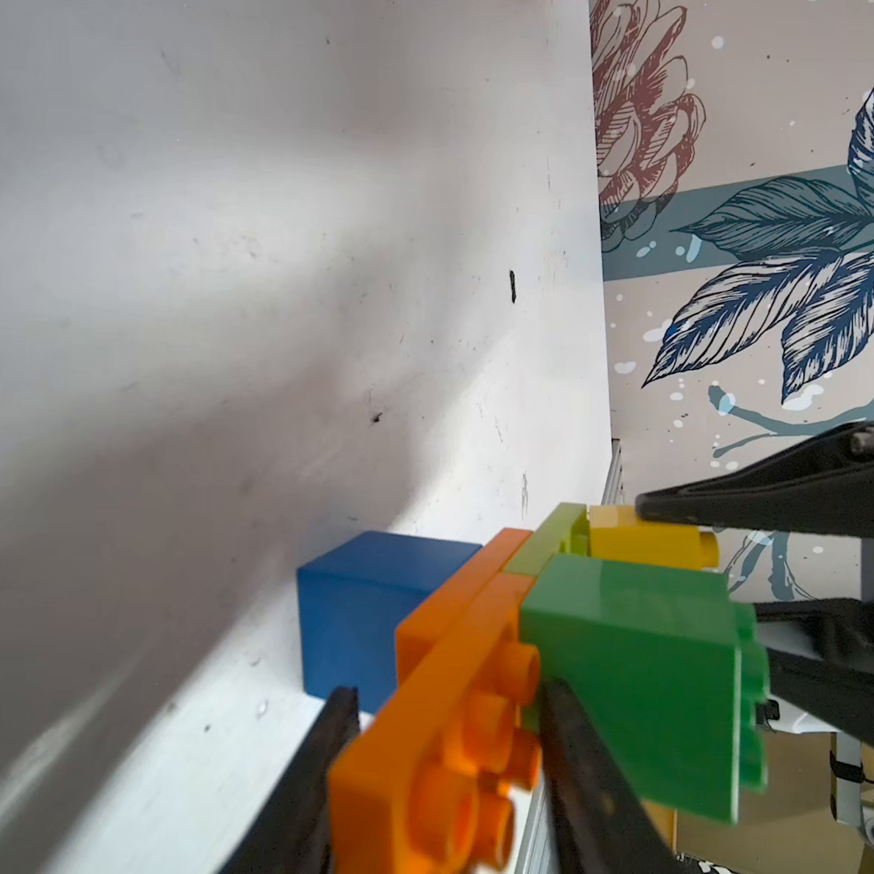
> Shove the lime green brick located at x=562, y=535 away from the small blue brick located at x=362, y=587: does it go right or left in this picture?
right
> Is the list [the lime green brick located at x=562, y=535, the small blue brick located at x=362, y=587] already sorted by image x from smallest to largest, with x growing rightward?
no
